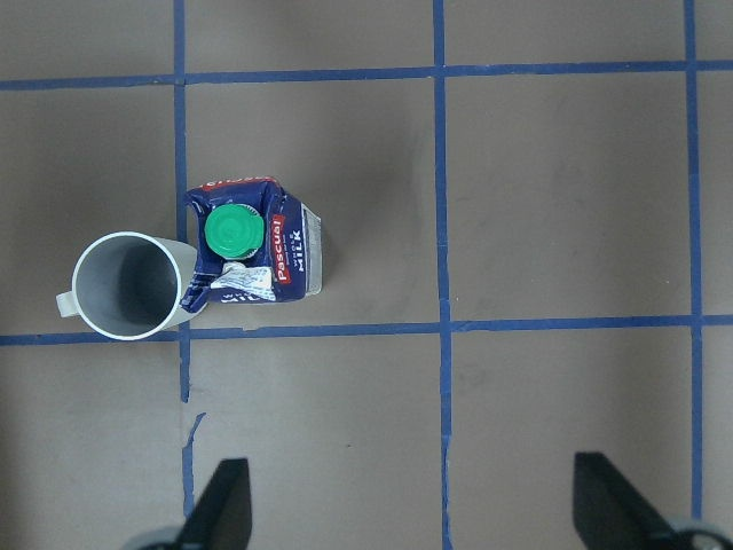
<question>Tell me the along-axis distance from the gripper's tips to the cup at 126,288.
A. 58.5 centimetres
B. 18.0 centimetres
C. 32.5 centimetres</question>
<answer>C</answer>
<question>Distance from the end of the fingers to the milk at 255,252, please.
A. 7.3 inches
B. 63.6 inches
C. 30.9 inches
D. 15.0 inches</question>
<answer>A</answer>
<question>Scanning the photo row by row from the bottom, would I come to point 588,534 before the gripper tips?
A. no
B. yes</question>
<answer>B</answer>
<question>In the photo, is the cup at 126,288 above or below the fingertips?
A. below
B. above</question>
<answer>B</answer>
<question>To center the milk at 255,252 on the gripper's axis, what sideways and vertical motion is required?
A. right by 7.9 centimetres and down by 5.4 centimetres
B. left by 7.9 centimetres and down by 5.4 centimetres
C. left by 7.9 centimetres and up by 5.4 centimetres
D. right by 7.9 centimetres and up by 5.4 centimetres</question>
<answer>C</answer>
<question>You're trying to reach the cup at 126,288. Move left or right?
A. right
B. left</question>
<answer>B</answer>
